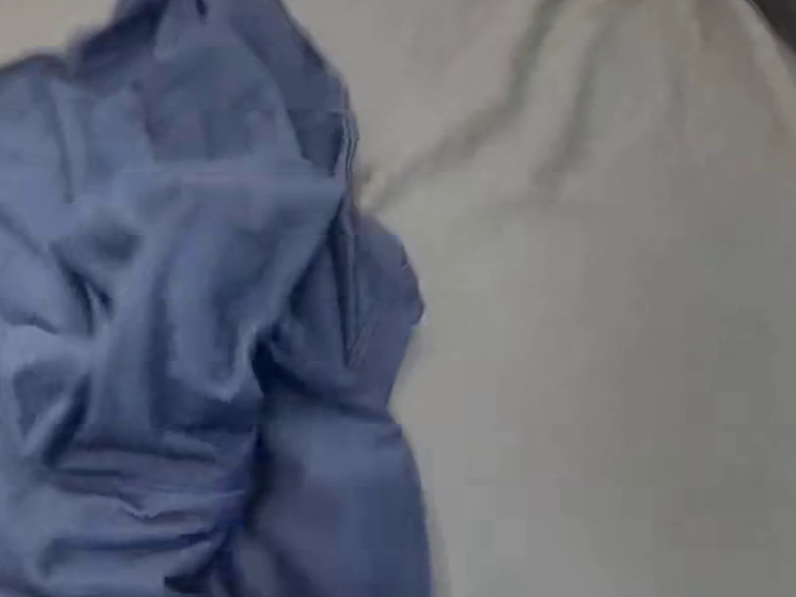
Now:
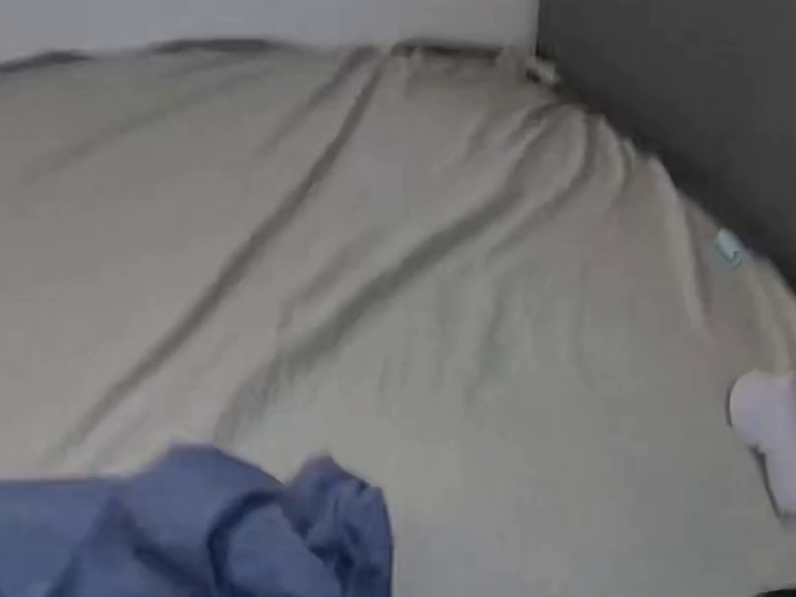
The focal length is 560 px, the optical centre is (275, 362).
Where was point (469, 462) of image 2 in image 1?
[542, 282]
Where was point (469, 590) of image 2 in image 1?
[546, 471]
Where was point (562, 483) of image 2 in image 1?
[664, 324]
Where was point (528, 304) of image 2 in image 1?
[603, 98]
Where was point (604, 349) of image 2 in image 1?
[699, 164]
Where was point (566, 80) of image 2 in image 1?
out of view
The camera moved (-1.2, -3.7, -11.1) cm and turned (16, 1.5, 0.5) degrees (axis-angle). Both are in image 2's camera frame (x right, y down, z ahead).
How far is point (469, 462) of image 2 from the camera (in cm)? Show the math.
In image 1: (542, 282)
Lens distortion: too large to triangulate
Estimated depth: about 35.4 cm
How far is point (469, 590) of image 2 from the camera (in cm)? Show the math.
In image 1: (546, 471)
Lens distortion: too large to triangulate
Estimated depth: about 28.9 cm
